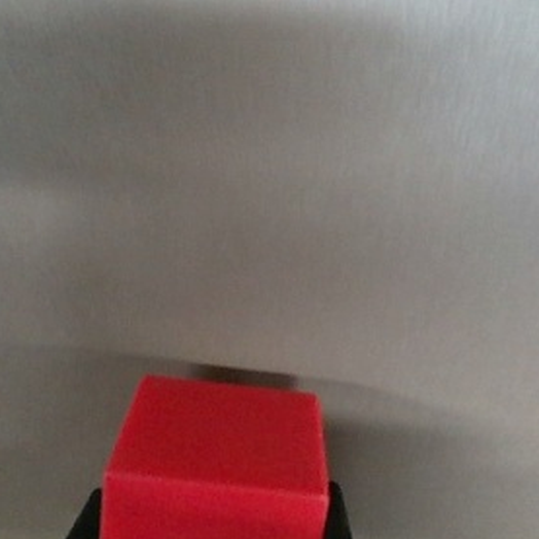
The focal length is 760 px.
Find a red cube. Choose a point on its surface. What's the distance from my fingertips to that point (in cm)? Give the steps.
Where the fingertips would meet: at (214, 524), depth: about 16.4 cm
Red cube: at (216, 469), depth: about 12.1 cm
Forward = object depth - fingertip depth = 12.1 - 16.4 = -4.3 cm
Right of the fingertips: about 0.3 cm
Down from the fingertips: about -2.4 cm
Distance = sqrt(forward^2 + right^2 + down^2) = sqrt((-4.3)^2 + 0.3^2 + (-2.4)^2) = 4.9 cm
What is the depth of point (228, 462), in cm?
12.4
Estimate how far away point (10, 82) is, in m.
0.136
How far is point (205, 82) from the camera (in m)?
0.134
